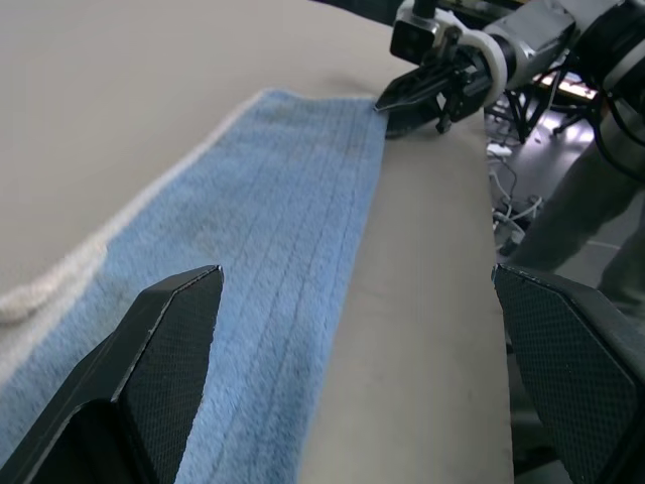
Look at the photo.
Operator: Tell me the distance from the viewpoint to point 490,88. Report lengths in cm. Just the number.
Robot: 33.6
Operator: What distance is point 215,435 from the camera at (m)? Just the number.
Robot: 0.132
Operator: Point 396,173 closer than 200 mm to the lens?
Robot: No
